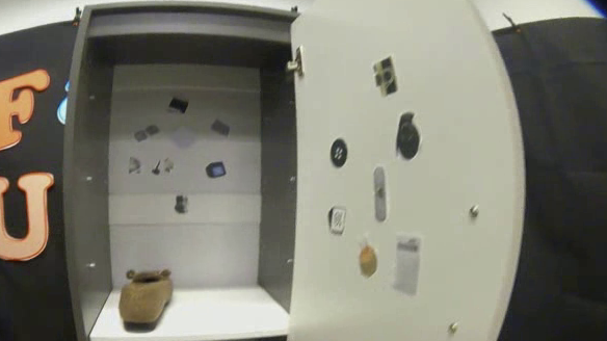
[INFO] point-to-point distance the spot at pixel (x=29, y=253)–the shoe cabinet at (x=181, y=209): 577 mm
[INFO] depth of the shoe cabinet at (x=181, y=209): 658 mm
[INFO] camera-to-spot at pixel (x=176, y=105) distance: 692 mm
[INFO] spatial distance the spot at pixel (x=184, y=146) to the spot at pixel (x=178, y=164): 48 mm
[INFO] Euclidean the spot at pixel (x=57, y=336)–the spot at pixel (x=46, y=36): 1225 mm
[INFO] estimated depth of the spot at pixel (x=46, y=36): 910 mm
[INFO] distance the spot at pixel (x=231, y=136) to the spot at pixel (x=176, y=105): 142 mm
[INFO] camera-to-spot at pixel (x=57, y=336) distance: 712 mm
